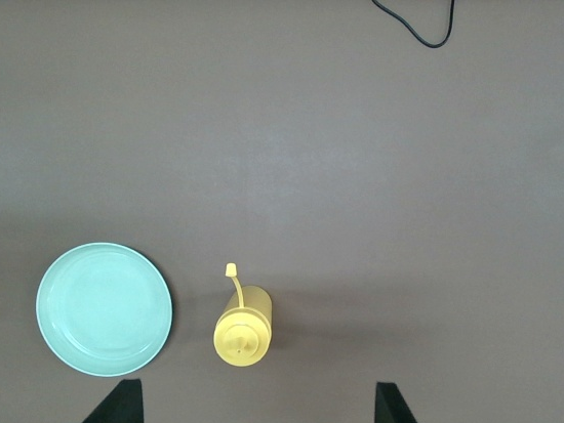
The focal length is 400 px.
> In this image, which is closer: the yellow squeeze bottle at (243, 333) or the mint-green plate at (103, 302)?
It's the yellow squeeze bottle.
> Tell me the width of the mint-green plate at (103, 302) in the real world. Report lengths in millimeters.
Just about 197mm.
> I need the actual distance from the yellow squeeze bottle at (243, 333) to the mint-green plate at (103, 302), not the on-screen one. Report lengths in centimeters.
Estimated: 28.0cm.
